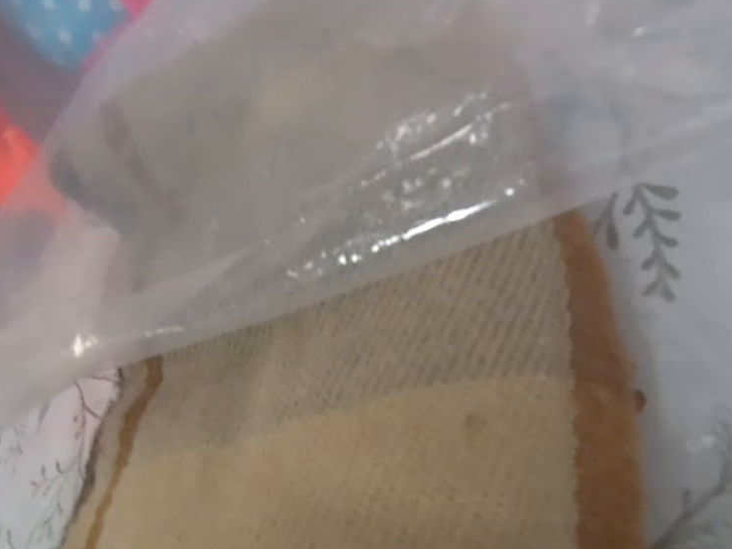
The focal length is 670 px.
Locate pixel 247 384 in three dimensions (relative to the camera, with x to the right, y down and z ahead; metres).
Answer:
(-0.030, 0.026, 0.165)

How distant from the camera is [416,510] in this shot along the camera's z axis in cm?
12.5

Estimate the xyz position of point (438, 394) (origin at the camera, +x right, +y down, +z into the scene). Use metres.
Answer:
(0.015, 0.024, 0.137)

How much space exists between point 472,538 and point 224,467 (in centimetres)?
6.3

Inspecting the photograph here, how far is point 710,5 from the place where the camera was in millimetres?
208

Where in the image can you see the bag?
(320, 152)

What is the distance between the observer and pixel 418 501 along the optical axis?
125 millimetres

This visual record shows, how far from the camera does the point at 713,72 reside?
193 mm

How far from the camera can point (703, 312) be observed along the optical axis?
153 mm

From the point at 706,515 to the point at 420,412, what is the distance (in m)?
0.059

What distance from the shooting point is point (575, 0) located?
0.246m

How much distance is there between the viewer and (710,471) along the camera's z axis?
0.133 m

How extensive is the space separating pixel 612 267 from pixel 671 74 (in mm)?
62

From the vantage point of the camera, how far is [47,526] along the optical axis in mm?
271
